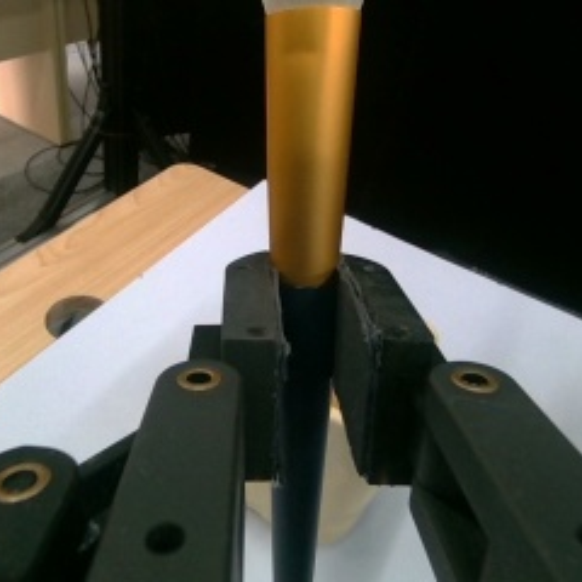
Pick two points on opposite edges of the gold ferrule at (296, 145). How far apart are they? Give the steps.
Real span ≈ 1.3 cm
Endpoints: (267, 145), (347, 145)
Span in pixels = 347 - 267 = 80 px
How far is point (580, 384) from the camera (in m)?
0.394
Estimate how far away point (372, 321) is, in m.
0.079
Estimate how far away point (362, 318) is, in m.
0.081
